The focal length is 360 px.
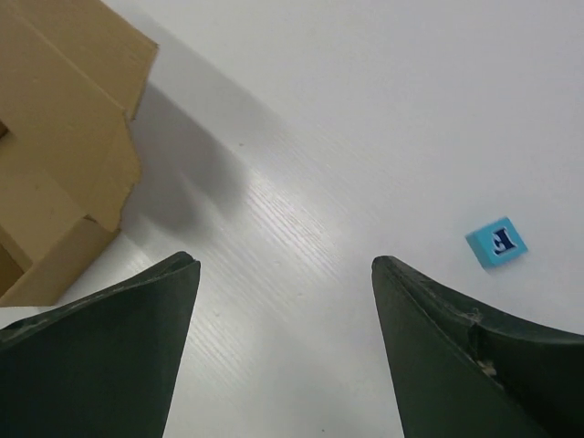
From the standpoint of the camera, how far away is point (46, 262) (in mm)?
275

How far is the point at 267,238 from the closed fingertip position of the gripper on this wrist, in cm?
15.8

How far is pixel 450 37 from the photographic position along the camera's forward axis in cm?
32.7

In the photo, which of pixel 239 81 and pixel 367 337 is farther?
pixel 239 81

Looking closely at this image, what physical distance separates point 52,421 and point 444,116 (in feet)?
1.079

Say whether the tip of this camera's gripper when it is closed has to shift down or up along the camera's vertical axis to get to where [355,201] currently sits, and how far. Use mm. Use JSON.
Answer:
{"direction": "up", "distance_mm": 31}

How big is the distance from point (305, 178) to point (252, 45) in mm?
150

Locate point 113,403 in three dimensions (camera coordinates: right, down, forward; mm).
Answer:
(-40, 42, 80)

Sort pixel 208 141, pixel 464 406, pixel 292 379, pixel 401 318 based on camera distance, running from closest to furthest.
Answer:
pixel 464 406 < pixel 401 318 < pixel 292 379 < pixel 208 141

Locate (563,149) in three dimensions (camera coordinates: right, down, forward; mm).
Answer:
(226, -55, 292)

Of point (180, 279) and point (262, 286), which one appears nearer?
point (180, 279)

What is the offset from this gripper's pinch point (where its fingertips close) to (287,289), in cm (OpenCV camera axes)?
(0.1, 4.2, 14.5)

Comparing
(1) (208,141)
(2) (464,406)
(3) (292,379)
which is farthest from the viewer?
(1) (208,141)

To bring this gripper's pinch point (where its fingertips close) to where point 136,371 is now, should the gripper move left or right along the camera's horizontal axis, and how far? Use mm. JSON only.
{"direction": "left", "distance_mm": 37}

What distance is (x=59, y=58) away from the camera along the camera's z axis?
0.893ft

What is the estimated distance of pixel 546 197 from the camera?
285 millimetres

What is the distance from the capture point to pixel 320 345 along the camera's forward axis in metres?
0.282

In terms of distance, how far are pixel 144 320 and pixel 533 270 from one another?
290mm

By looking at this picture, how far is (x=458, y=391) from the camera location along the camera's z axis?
7.6 centimetres

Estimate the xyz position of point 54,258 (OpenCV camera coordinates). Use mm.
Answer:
(-185, 33, 278)

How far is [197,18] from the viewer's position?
368mm

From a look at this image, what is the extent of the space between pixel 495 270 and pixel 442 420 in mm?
231

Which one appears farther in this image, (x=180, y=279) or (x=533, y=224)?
(x=533, y=224)

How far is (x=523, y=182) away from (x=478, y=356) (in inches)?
10.88

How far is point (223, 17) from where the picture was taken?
0.364m

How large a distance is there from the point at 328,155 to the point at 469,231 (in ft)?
0.432

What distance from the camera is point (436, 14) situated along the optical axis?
0.334 metres
